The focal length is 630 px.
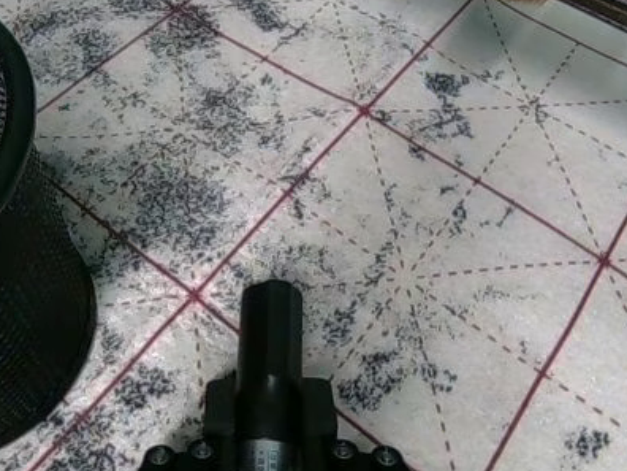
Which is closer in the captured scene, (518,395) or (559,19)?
(518,395)

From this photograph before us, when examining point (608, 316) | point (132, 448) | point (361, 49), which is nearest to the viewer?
point (132, 448)

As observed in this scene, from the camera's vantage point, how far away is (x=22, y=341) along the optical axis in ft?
0.471

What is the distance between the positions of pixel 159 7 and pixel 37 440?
0.610 feet

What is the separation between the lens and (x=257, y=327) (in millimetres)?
169

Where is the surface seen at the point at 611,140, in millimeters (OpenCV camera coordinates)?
(116, -38, 257)

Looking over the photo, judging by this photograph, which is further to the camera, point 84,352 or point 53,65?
point 53,65

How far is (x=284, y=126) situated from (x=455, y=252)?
79mm

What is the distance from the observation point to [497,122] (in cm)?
25.3

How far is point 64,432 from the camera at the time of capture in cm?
17.5

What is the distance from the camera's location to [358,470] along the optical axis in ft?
0.471

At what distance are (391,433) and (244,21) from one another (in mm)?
178

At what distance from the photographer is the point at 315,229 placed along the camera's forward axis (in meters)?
0.218

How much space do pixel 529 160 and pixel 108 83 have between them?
16.7cm

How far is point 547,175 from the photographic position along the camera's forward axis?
0.798 feet

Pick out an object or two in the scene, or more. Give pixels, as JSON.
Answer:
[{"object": "slim black water-based marker", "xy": [273, 335]}]

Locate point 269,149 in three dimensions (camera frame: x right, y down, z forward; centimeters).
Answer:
(-1.7, -3.2, 23.3)

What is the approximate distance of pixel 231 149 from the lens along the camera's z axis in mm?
231
